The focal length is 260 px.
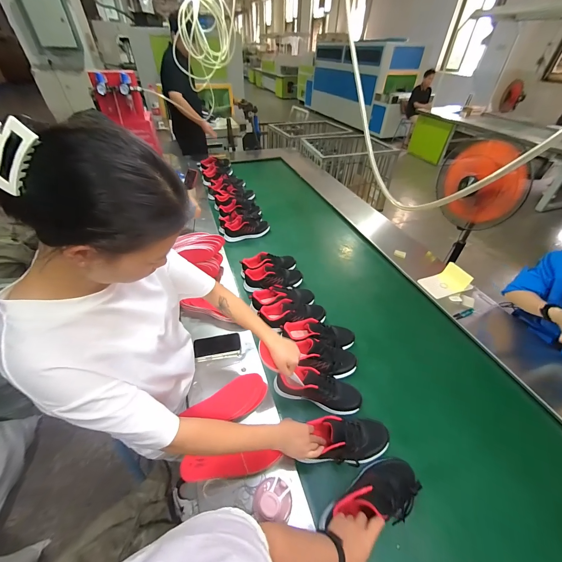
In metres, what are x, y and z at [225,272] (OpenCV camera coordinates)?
(-0.270, -0.041, 1.249)

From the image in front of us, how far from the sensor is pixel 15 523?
106.7 centimetres

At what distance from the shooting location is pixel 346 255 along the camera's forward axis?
1362 mm

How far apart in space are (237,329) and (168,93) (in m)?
2.34

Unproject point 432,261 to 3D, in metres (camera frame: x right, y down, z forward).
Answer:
(0.978, -0.123, 1.654)

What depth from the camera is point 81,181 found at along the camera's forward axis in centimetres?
31.7

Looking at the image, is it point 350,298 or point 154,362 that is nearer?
point 154,362

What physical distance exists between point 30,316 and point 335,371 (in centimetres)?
72.6

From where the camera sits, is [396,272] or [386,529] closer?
[386,529]

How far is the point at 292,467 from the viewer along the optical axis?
650 mm

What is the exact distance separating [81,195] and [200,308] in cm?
69.8

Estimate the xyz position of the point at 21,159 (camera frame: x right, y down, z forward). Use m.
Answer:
(-0.300, -0.140, 0.295)

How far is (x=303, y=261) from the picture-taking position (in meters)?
1.41

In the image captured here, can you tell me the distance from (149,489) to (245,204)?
1.45 meters

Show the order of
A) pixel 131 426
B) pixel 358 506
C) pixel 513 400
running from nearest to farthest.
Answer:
pixel 131 426 < pixel 358 506 < pixel 513 400

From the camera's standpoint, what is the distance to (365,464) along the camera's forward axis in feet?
2.17

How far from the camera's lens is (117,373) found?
1.550ft

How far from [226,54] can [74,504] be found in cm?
239.9

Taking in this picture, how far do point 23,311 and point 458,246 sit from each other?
83.91 inches

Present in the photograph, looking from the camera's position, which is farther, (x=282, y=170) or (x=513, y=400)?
(x=282, y=170)

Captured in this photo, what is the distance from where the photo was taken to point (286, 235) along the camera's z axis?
1.53 m

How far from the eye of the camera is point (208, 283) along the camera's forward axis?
0.71 meters

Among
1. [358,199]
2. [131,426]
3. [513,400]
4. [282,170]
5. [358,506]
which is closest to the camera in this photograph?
[131,426]
